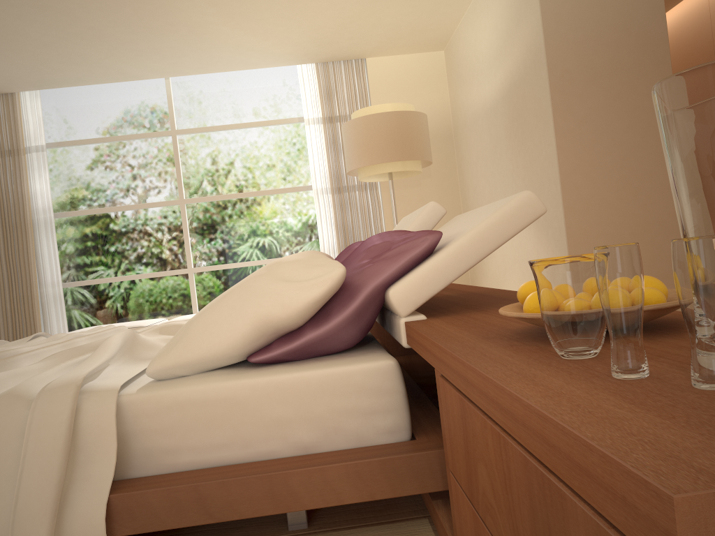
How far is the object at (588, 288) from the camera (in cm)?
111.9
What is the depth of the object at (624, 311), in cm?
72.1
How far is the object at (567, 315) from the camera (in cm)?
87.6
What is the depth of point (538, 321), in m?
1.077
